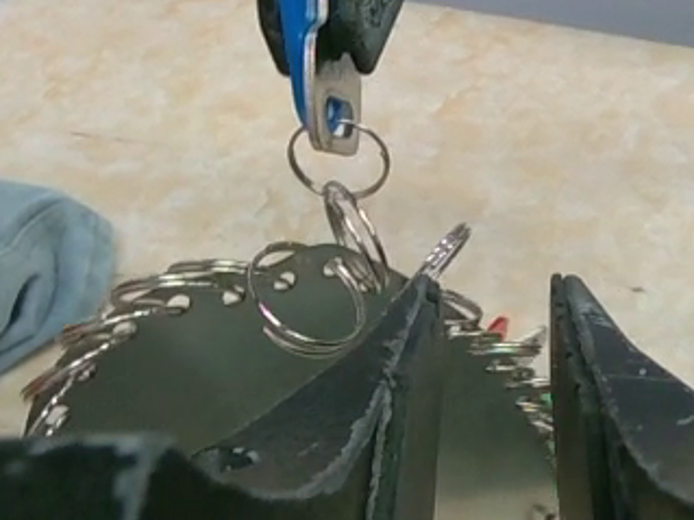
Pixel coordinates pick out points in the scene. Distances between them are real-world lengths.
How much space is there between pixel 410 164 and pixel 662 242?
163 millimetres

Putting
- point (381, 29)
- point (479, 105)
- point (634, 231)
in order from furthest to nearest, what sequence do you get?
point (479, 105) → point (634, 231) → point (381, 29)

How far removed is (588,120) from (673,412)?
48.3 cm

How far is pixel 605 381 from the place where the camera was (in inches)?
3.77

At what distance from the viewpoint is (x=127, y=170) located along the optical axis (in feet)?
1.81

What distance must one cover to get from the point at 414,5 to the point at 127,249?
1.149 feet

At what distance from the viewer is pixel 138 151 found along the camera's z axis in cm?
56.8

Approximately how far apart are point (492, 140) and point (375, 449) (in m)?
0.47

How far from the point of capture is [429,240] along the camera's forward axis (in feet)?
1.52

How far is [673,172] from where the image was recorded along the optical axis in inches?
19.17

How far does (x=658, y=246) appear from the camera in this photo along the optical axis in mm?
437

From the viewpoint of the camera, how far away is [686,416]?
0.09 metres

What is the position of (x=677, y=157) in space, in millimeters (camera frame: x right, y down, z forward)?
(204, -62, 499)

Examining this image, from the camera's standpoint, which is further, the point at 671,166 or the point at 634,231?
the point at 671,166

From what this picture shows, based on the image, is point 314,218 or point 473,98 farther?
point 473,98

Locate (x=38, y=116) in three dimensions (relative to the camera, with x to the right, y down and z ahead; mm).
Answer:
(-209, -100, 618)

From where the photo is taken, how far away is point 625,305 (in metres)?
0.41

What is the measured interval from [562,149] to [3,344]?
32.3 centimetres

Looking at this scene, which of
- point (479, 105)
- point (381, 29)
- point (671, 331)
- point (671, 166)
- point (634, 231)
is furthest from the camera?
point (479, 105)

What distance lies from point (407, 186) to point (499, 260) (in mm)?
88

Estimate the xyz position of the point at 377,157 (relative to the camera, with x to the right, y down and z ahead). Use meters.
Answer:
(0.020, -0.064, 0.535)

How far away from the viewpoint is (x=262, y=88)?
2.033ft

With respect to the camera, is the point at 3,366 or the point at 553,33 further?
the point at 553,33
